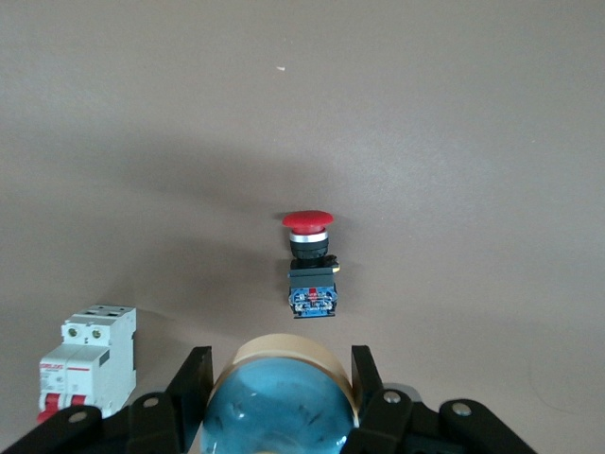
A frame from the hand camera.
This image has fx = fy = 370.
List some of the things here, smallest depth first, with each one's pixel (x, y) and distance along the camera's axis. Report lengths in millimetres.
white circuit breaker: [94, 363], 248 mm
red emergency stop button: [309, 222], 262 mm

